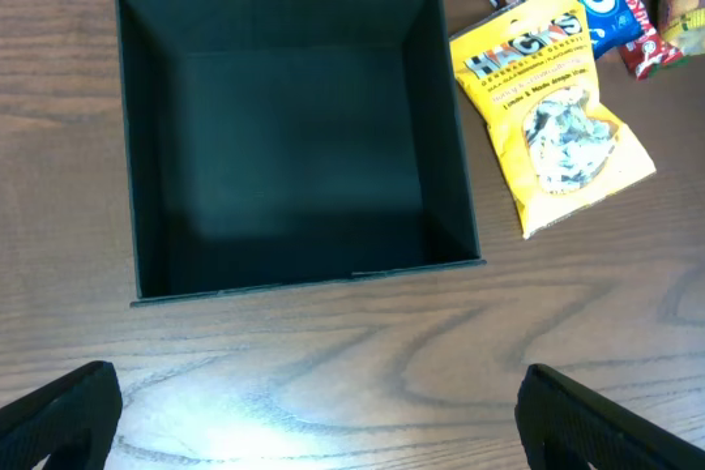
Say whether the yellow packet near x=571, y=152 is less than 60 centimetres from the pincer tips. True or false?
true

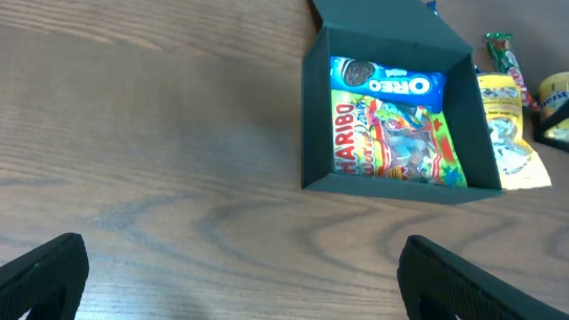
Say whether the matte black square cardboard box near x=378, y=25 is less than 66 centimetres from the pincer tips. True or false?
true

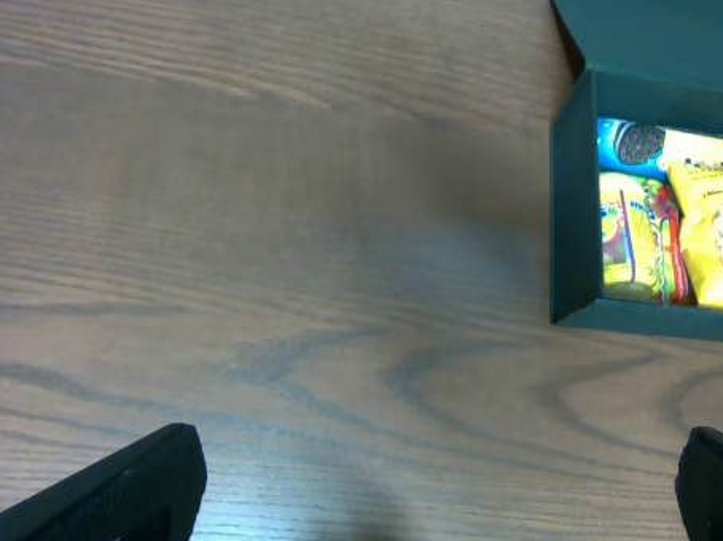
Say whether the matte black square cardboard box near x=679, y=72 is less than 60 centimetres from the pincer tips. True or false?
true

